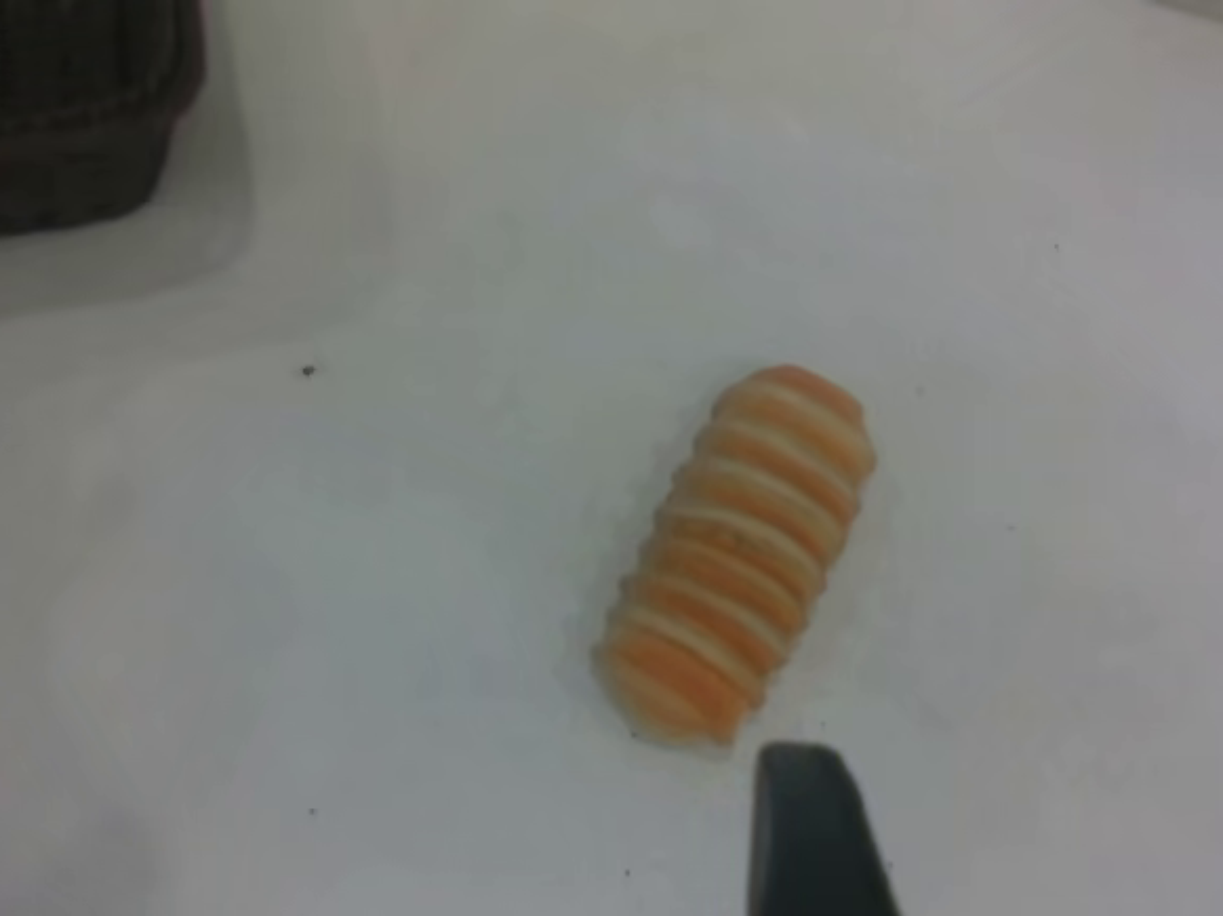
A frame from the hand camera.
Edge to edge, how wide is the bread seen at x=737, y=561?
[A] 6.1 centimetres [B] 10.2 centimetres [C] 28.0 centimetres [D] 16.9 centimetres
[A] 6.1 centimetres
